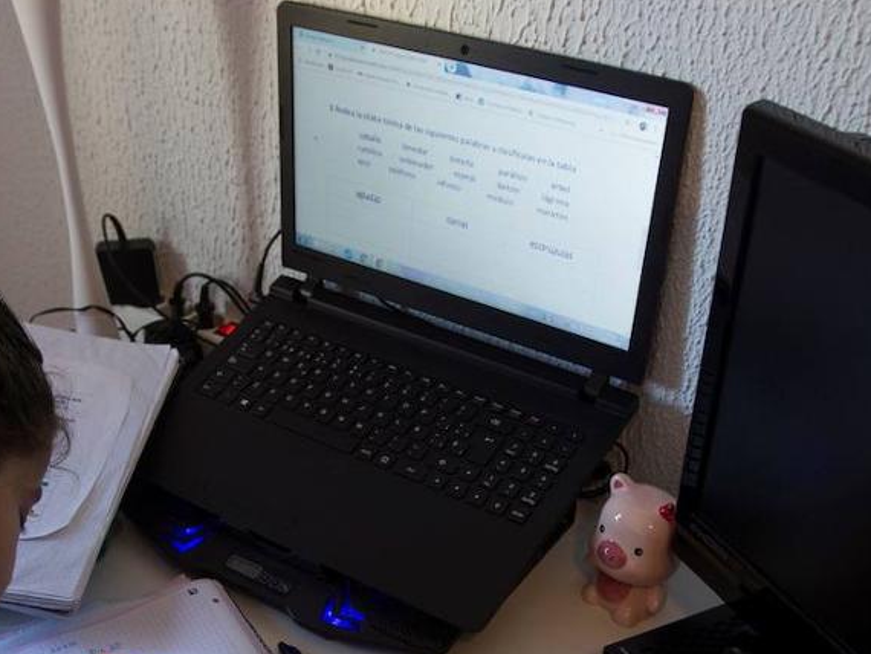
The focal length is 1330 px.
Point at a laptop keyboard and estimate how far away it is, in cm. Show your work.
Pixel: (393, 419)
Endpoints: (229, 358), (561, 472)
Size in pixels = sqrt((561 - 229)^2 + (472 - 358)^2) = 351 px
True size ≈ 27.0 cm
Distance from the camera = focal length * true size / size in pixels = 1330 * 27.0 / 351 = 102.3 cm
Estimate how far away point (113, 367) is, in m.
1.085
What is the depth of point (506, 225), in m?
0.999
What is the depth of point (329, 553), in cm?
94.3
